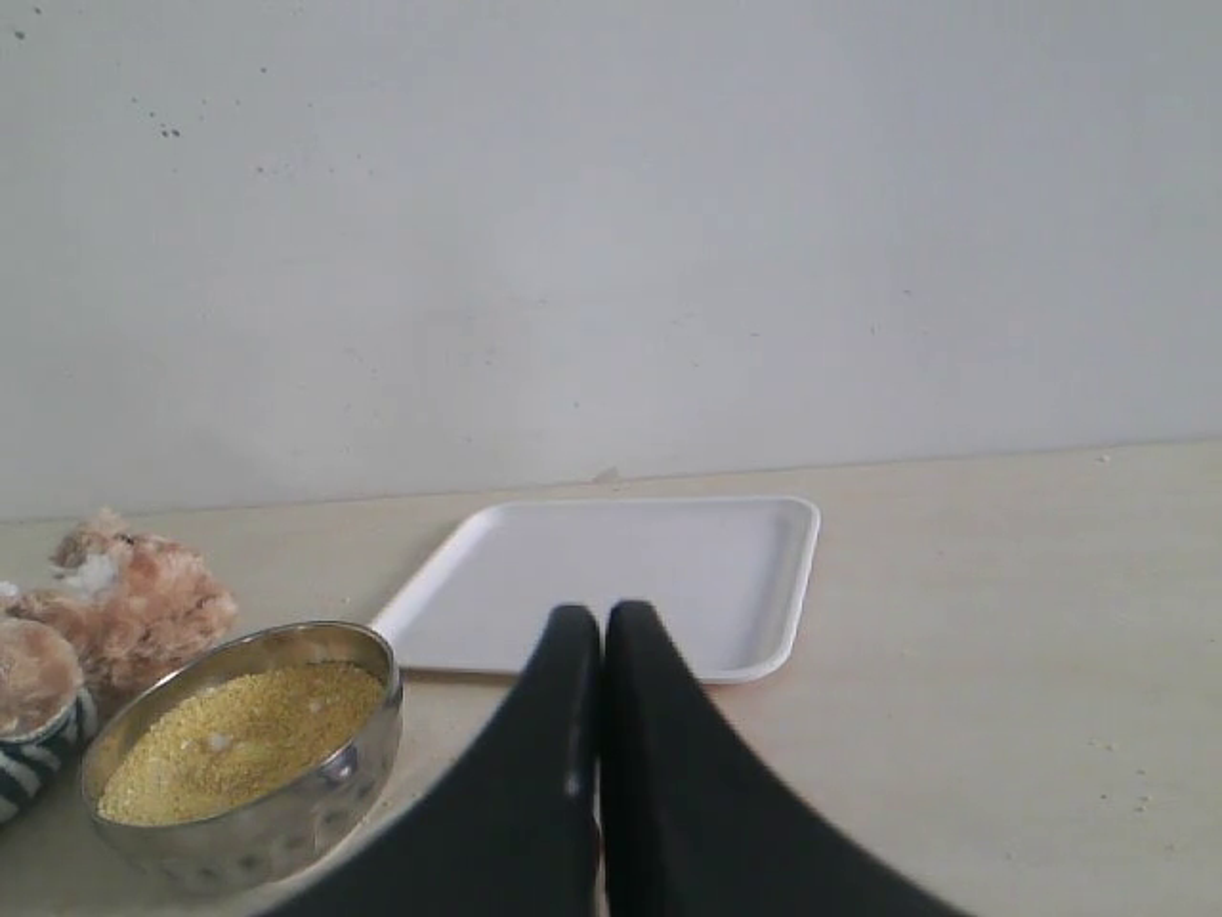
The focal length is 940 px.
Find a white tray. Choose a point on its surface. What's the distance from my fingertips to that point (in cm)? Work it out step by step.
Where the fingertips would meet: pixel (603, 667), depth ≈ 12.0 cm
White tray: pixel (718, 564), depth ≈ 58.6 cm
Forward = object depth − fingertip depth = 58.6 − 12.0 = 46.6 cm
Right of the fingertips ≈ 7.0 cm
Down from the fingertips ≈ 6.0 cm
Straight-line distance = √(forward² + right² + down²) = √(46.6² + 7.0² + 6.0²) = 47.5 cm
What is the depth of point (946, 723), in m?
0.425
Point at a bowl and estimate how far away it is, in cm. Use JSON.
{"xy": [260, 841], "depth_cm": 37.7}
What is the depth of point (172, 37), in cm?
63.8
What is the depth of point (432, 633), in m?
0.572
